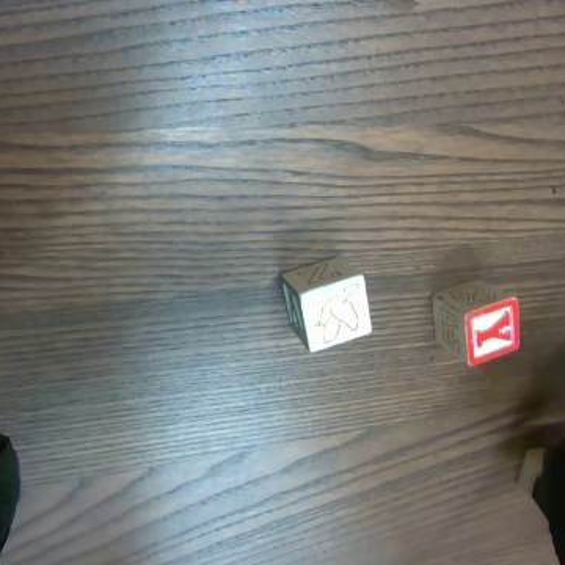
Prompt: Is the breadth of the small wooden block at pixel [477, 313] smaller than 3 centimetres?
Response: No

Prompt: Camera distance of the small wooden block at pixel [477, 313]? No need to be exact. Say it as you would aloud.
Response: Twenty-four centimetres

